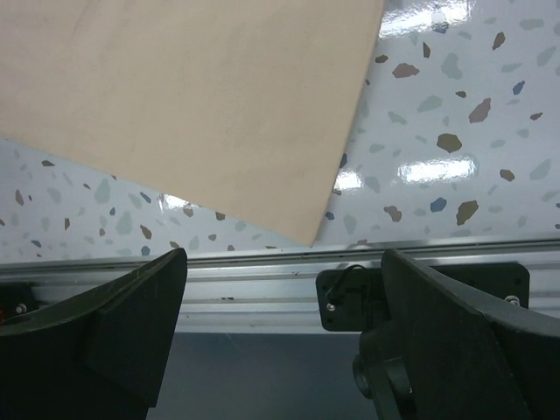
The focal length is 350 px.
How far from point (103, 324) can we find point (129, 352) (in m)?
0.018

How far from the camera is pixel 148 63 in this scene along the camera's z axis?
0.341m

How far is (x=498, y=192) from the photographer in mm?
307

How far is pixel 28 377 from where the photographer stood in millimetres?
59

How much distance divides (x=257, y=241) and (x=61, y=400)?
31.0 centimetres

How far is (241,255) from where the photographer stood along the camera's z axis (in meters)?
0.388

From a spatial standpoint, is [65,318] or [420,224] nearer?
[65,318]

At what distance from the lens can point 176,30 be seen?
0.324 m

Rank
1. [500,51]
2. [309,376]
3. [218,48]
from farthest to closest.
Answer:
[309,376] > [218,48] > [500,51]

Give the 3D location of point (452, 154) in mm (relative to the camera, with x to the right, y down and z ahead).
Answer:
(148, -55, 306)

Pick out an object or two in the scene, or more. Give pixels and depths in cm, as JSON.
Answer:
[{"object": "aluminium rail", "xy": [245, 289], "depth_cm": 40.1}]

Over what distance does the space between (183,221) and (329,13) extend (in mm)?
257

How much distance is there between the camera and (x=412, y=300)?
0.372 feet

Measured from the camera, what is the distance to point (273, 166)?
1.138 feet

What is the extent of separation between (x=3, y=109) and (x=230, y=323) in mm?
366

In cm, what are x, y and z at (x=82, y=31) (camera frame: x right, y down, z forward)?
(-20.8, -18.6, 34.5)

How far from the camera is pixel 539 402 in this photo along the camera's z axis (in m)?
0.061

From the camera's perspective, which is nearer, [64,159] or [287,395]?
[64,159]
